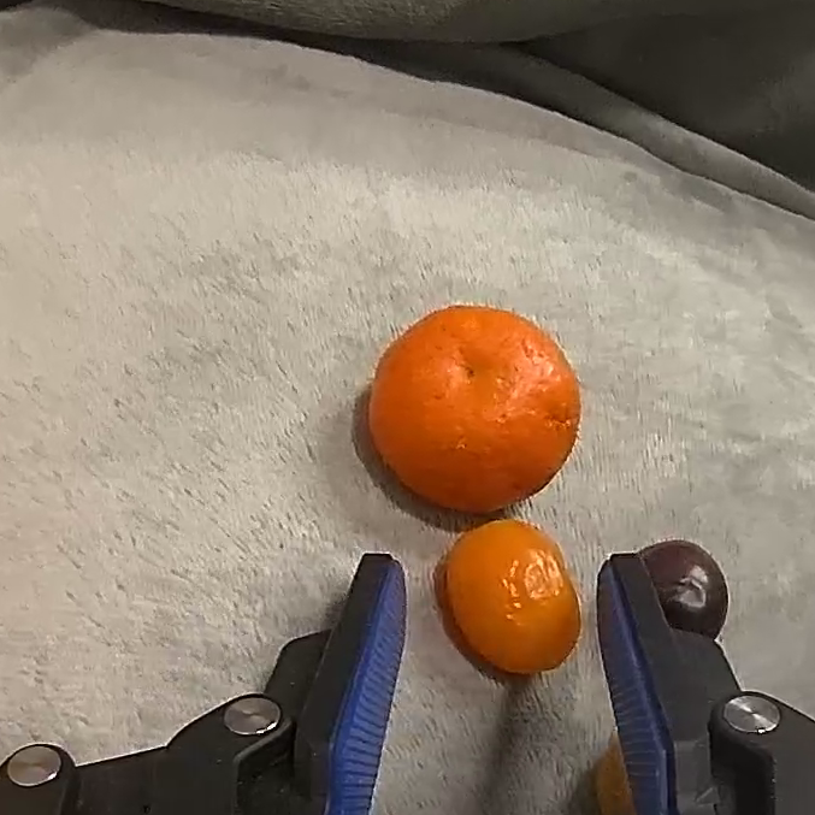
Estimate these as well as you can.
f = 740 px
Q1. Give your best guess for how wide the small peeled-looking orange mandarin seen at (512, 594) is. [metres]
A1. 0.024

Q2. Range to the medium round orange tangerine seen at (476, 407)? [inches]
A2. 5.2

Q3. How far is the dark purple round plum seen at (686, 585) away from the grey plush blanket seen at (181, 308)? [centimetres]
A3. 11.8

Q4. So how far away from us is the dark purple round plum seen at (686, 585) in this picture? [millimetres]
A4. 137

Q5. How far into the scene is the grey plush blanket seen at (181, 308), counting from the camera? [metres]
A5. 0.147

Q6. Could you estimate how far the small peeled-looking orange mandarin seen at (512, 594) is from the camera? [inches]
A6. 4.8

